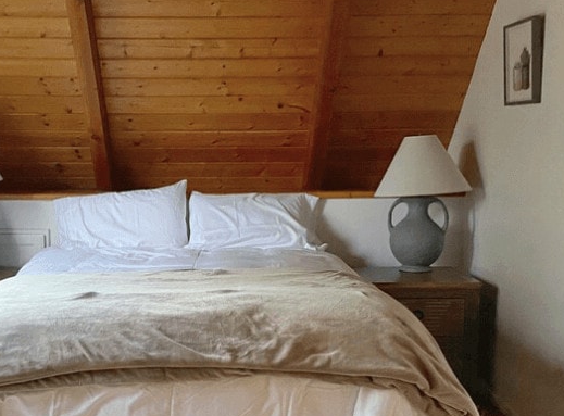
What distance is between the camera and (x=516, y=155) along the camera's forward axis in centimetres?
369

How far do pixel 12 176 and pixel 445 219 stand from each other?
2.31m

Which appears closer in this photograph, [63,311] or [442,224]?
[63,311]

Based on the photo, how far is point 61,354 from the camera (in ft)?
7.54

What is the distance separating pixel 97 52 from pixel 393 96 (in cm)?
146

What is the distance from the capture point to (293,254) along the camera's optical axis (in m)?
3.87

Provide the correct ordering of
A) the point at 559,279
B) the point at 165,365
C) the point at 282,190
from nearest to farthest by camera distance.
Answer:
1. the point at 165,365
2. the point at 559,279
3. the point at 282,190

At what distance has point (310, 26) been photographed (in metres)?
3.97

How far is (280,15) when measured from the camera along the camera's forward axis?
3.93 m

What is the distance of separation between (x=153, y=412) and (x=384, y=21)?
2.31 m

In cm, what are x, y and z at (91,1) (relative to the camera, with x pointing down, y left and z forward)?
(-91, 85, 377)

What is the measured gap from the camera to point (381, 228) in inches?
176

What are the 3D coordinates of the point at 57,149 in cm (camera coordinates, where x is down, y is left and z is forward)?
(-31, 119, 442)

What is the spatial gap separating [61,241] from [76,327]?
1841 mm

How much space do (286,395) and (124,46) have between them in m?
2.22

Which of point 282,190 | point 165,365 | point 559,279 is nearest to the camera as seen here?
point 165,365

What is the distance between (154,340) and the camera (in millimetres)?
2344

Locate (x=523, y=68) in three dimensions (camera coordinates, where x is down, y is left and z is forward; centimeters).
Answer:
(-56, -97, 357)

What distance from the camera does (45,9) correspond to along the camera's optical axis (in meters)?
3.78

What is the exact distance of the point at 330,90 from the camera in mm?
4054

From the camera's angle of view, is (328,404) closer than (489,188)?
Yes

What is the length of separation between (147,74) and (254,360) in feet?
7.04
